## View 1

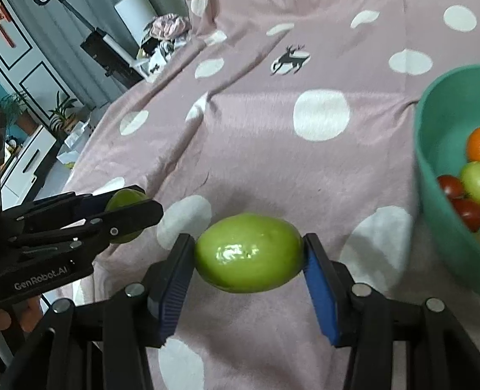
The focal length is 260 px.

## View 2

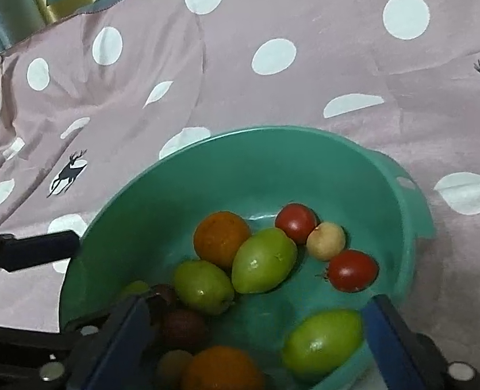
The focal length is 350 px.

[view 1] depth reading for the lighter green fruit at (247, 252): 9.9 cm
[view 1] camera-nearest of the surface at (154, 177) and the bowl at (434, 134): the bowl at (434, 134)
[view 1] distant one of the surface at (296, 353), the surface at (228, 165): the surface at (228, 165)
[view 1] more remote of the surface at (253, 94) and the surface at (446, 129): the surface at (253, 94)
